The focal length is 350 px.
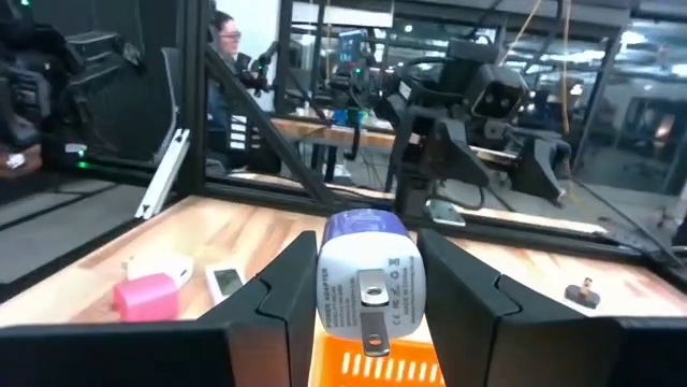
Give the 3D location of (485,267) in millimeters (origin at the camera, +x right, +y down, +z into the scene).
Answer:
(32, 17, 78)

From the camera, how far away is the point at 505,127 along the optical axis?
0.370 meters

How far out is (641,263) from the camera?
0.528 meters

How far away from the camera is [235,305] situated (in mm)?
63

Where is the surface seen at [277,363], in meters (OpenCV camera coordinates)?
(-0.011, 0.030, 0.060)

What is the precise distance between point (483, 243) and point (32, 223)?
60.3 centimetres

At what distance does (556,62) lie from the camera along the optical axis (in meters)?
4.113

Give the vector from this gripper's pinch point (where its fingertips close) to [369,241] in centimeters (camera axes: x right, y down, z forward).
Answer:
(-0.3, -0.4, -1.1)

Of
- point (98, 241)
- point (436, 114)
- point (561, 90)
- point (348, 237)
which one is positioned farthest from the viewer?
point (561, 90)

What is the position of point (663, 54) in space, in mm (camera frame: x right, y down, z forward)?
(3548, -1486, 3822)

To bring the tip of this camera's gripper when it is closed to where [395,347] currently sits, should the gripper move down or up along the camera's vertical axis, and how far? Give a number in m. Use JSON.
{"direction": "down", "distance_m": 0.082}

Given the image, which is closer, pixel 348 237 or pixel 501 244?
pixel 348 237

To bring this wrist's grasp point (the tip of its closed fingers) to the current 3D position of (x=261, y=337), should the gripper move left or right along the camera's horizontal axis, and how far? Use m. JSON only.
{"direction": "left", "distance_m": 0.023}

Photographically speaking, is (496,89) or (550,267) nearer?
(496,89)

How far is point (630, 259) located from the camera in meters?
0.531

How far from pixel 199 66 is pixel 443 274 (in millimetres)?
530

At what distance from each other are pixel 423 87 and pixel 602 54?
4.844 metres

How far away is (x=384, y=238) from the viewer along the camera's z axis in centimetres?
9.9

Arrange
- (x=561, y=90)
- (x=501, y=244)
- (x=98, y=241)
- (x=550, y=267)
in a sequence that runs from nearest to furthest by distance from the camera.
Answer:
1. (x=98, y=241)
2. (x=550, y=267)
3. (x=501, y=244)
4. (x=561, y=90)

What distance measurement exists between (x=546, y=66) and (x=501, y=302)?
4.968 meters

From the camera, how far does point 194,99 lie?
52.6 centimetres

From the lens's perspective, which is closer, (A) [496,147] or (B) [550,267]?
(A) [496,147]

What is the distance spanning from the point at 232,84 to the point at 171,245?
25.1 cm

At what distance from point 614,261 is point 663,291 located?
0.252ft

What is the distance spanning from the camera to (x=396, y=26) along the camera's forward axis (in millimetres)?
3997

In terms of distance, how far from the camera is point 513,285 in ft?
0.228

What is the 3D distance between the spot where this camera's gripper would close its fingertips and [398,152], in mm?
257
